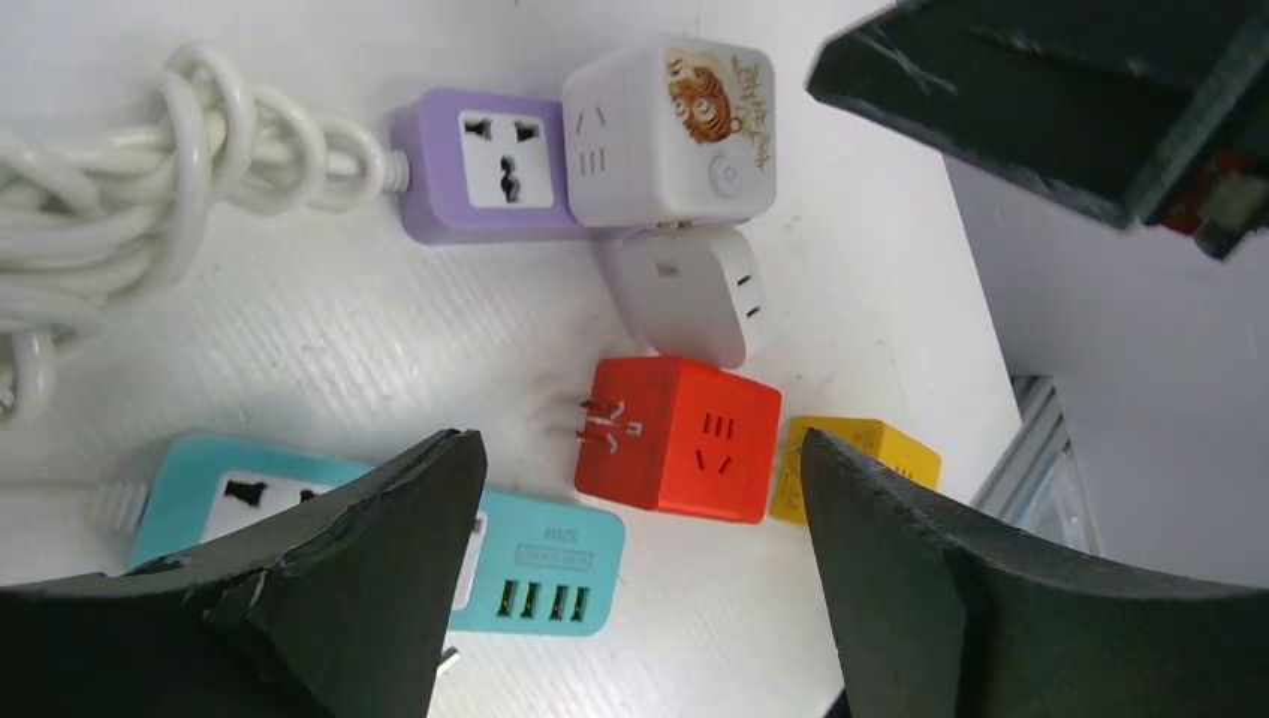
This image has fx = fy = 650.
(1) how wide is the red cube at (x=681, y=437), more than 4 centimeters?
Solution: yes
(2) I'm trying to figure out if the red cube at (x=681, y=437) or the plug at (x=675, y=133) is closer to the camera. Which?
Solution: the plug
